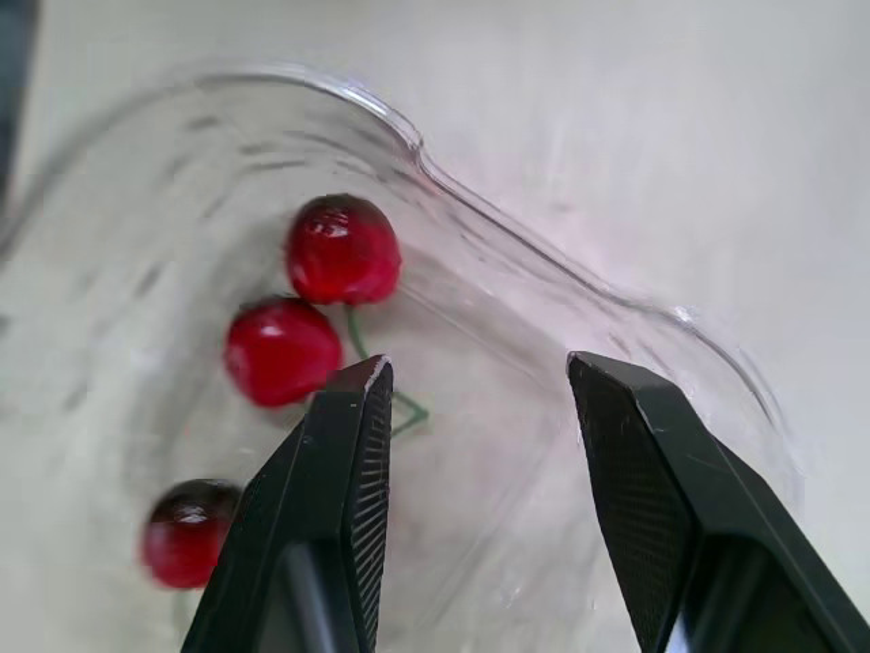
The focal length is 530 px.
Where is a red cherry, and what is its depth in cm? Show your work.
Location: (343, 257)
Edges: (286, 249), (398, 249)
Size in pixels = 398 − 286 = 112 px
True size ≈ 3.0 cm
Depth = focal length × true size / size in pixels = 530 × 3.0 / 112 = 14.2 cm
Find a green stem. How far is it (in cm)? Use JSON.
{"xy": [418, 414], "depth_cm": 16.7}
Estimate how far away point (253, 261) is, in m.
0.158
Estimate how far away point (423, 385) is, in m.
0.166
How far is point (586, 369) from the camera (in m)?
0.098
